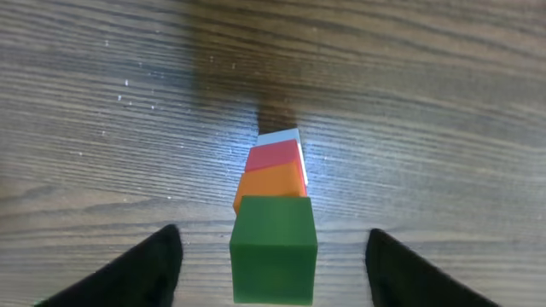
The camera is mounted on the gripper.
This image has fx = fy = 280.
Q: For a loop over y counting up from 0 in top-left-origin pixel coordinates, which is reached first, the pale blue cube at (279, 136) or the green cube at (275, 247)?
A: the pale blue cube
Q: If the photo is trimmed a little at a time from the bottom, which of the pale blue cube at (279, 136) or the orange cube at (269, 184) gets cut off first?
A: the orange cube
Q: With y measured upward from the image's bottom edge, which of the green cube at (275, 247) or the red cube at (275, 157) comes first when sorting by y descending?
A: the red cube
